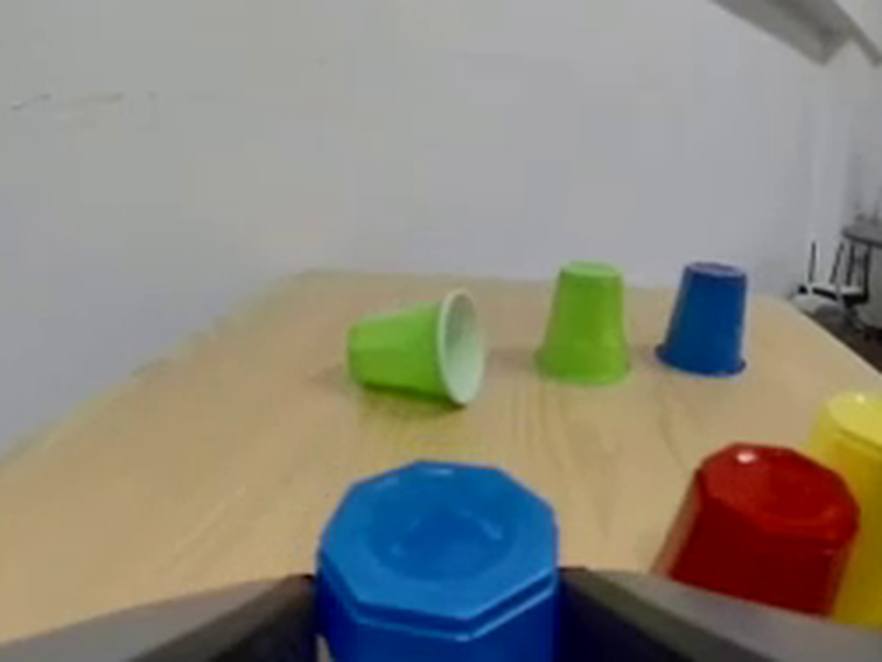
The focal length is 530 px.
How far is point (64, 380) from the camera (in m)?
0.54
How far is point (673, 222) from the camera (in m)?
1.20
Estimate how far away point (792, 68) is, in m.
1.52
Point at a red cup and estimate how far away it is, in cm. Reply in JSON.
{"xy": [768, 520], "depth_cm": 12.1}
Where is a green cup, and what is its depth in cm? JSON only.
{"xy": [425, 352], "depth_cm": 31.3}
